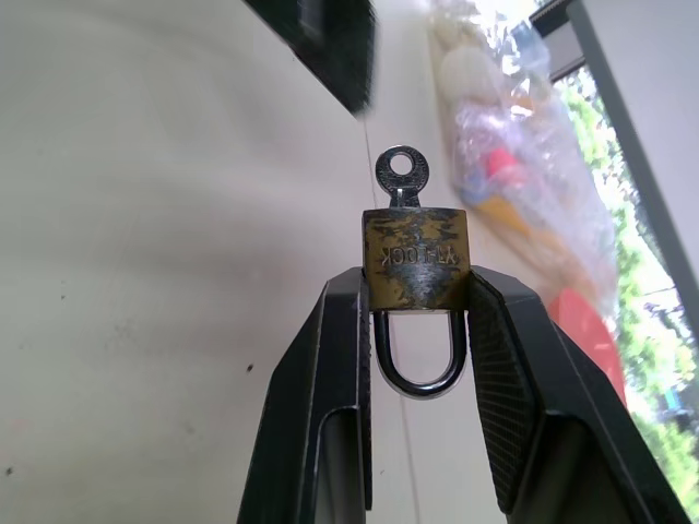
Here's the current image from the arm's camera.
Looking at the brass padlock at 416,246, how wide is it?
Approx. 0.9 inches.
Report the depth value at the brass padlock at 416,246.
Approx. 3.8 inches.
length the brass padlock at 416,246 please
Approx. 2.5 inches.
